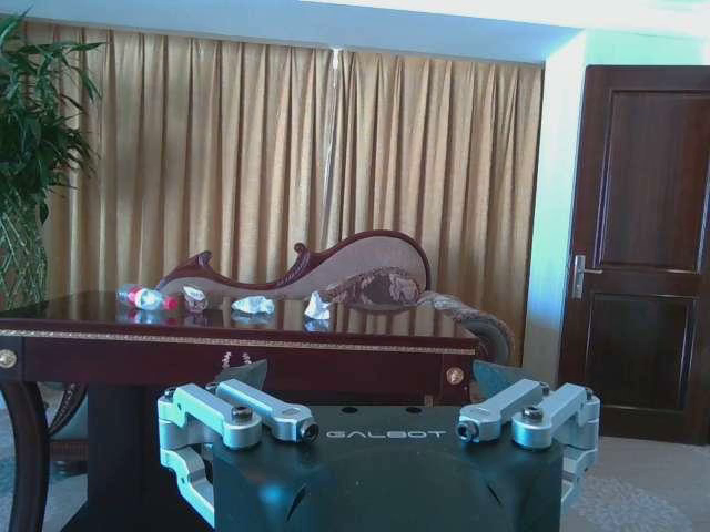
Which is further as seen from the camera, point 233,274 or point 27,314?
point 233,274

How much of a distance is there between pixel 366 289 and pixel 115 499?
4.781 feet

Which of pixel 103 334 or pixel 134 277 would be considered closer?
pixel 103 334

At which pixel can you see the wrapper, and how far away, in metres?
(195,298), 1.170 metres

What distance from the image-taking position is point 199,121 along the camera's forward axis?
3.05 metres

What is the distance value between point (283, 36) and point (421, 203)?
1.48 metres

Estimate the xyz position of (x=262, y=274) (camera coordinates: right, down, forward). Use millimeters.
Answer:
(-643, 41, 3173)

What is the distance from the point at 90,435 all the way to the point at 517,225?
2978 mm

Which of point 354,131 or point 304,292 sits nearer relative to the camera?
point 304,292

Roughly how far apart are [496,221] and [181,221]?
232.9cm

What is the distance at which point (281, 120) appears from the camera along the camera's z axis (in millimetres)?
3085

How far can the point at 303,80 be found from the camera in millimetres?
3079

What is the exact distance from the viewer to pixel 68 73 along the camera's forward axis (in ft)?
9.60

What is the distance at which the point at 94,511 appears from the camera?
57.12 inches

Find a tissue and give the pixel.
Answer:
[252, 305]

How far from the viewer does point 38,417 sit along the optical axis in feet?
3.58

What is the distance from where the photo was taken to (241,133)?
3.09 meters

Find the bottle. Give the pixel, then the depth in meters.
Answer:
(144, 298), 1.158 meters

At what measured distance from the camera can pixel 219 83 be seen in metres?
3.04

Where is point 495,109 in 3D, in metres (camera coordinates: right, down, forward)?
(1.082, -1.195, 3.231)
